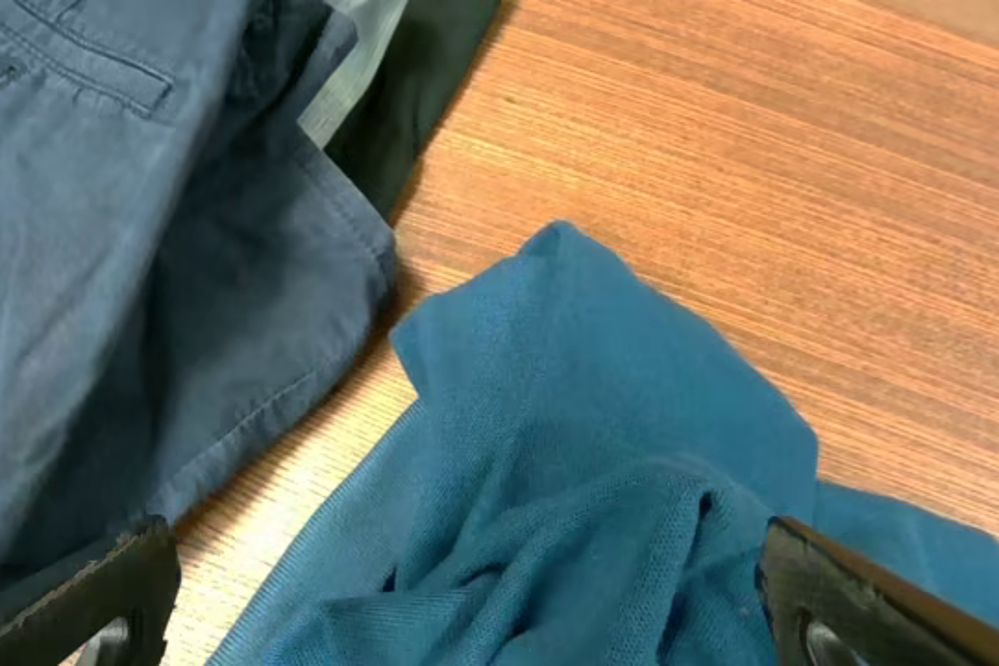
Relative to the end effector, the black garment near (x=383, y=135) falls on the left.
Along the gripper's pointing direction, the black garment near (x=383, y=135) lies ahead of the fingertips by 0.21 meters.
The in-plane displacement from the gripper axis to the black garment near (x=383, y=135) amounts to 0.04 meters left and 0.03 meters up.
